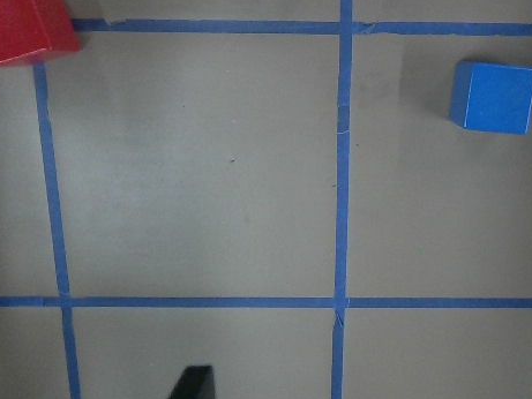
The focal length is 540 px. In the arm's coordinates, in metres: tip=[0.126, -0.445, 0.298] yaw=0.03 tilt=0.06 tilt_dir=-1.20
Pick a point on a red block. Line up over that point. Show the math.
Red block: pixel (21, 20)
Going straight down, the gripper lands at: (341, 187)
Offset right in the image ≈ -0.224 m
Offset up in the image ≈ 0.139 m
Image right, in the arm's axes = (cos(yaw), sin(yaw)) = (cos(0.03), sin(0.03)) = (1.000, 0.030)
Image up, in the arm's axes = (-sin(yaw), cos(yaw)) = (-0.030, 1.000)
Move = offset right × image right + offset up × image up = -0.224 × (1.000, 0.030) + 0.139 × (-0.030, 1.000) = (-0.228, 0.132) m
New position = tip + move = (0.126, -0.445) + (-0.228, 0.132) = (-0.102, -0.313) m
Length of the move = √((-0.228)² + 0.132²) = 0.263 m
Lined up already (within 0.02 m)? 0.263 ≥ 0.02, so no
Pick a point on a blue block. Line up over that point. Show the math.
Blue block: pixel (492, 93)
Going straight down, the gripper lands at: (341, 187)
Offset right in the image ≈ 0.111 m
Offset up in the image ≈ 0.078 m
Image right, in the arm's axes = (cos(yaw), sin(yaw)) = (cos(0.03), sin(0.03)) = (1.000, 0.030)
Image up, in the arm's axes = (-sin(yaw), cos(yaw)) = (-0.030, 1.000)
Move = offset right × image right + offset up × image up = 0.111 × (1.000, 0.030) + 0.078 × (-0.030, 1.000) = (0.109, 0.081) m
New position = tip + move = (0.126, -0.445) + (0.109, 0.081) = (0.235, -0.364) m
Length of the move = √(0.109² + 0.081²) = 0.136 m
Lined up already (within 0.02 m)? 0.136 ≥ 0.02, so no
